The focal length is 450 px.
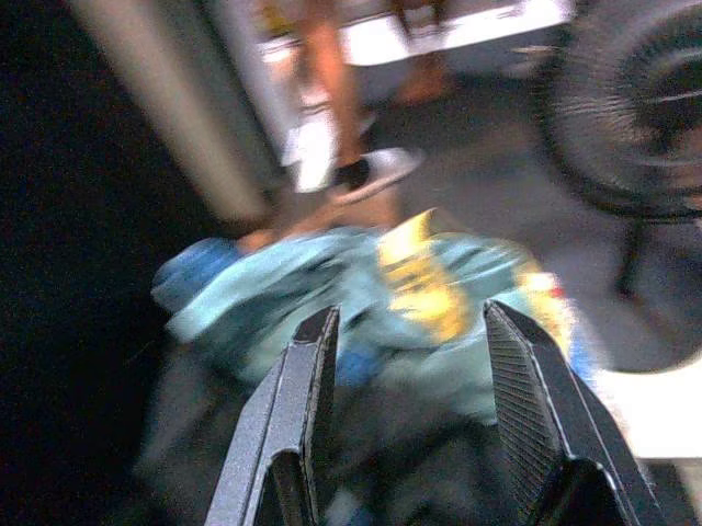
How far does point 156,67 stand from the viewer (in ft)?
3.095

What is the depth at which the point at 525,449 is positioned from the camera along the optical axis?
0.265 feet

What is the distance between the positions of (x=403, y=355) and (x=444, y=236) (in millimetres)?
95

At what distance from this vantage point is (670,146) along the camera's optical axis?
0.532 metres

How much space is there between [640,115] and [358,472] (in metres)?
0.532

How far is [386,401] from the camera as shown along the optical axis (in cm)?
22.6

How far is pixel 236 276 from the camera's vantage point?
0.305 meters

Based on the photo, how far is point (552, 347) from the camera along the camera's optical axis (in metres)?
0.087

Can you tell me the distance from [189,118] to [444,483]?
101.0 cm

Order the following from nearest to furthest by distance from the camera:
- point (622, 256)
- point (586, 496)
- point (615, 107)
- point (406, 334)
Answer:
point (586, 496)
point (406, 334)
point (615, 107)
point (622, 256)

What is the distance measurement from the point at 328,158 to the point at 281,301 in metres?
1.077

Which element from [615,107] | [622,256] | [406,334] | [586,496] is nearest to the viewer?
[586,496]

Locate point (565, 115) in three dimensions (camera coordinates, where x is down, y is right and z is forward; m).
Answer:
(-0.182, 0.261, 0.544)

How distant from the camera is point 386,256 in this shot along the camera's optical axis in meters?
0.337

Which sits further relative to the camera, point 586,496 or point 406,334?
point 406,334

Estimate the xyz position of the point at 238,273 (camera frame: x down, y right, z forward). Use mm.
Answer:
(7, -80, 307)

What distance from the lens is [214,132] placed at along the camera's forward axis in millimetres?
1033

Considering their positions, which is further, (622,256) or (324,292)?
(622,256)

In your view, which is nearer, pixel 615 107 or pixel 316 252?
pixel 316 252

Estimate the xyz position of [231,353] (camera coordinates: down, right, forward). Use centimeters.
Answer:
(6.6, -8.8, 32.0)

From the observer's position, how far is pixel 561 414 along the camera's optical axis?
0.072 meters

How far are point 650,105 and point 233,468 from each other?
615 mm

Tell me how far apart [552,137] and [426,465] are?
484mm
